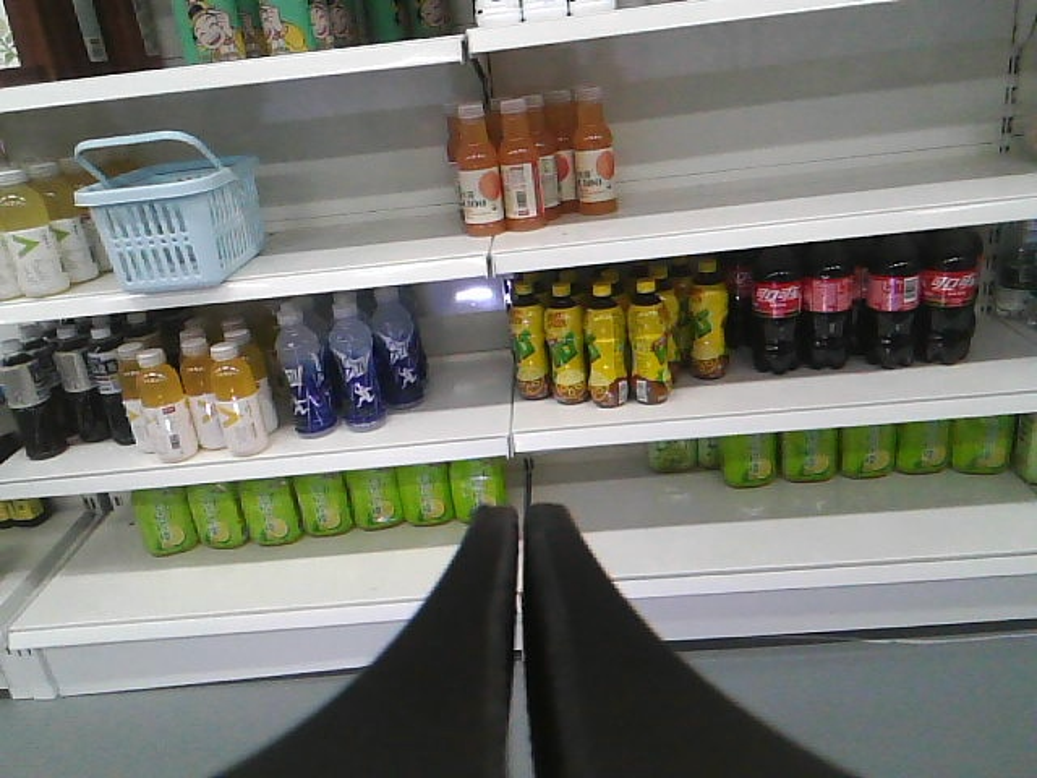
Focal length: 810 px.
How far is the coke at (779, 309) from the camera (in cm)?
126.8
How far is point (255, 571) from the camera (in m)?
1.455
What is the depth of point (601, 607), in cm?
8.8
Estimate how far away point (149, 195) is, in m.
1.085
